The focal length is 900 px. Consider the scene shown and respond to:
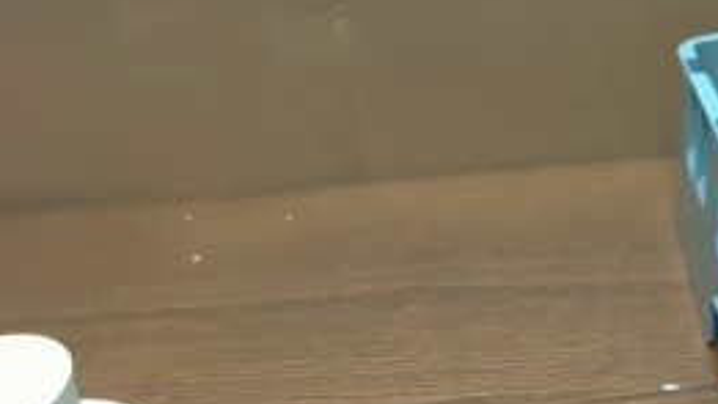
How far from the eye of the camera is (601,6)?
0.57m

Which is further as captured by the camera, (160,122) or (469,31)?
(160,122)

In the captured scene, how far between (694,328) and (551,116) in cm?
22.3

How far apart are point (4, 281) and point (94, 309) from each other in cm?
9.1

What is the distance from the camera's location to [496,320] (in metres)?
0.47

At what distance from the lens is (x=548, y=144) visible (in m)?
0.62

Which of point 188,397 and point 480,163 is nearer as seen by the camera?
point 188,397

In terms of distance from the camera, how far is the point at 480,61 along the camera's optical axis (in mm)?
603

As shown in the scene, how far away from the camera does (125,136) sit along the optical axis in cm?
67.3

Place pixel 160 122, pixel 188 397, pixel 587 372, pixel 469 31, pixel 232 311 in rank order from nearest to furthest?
pixel 587 372 → pixel 188 397 → pixel 232 311 → pixel 469 31 → pixel 160 122

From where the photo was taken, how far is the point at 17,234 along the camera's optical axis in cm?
67.9

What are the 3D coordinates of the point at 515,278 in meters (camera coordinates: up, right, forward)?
(-0.044, 0.090, 0.502)

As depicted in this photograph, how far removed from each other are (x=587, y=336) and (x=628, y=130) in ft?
0.72

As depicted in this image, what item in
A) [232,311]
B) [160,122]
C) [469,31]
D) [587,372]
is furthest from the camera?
[160,122]

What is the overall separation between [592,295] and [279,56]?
28.1cm

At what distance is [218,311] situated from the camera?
527 millimetres

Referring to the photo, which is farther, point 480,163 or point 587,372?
point 480,163

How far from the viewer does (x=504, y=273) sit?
19.96 inches

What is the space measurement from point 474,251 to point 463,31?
156mm

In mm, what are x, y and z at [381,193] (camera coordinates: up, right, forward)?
(6, 18, 634)

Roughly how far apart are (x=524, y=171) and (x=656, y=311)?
20.0 centimetres

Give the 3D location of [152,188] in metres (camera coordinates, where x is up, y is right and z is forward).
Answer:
(0.010, -0.150, 0.688)

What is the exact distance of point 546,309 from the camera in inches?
18.39
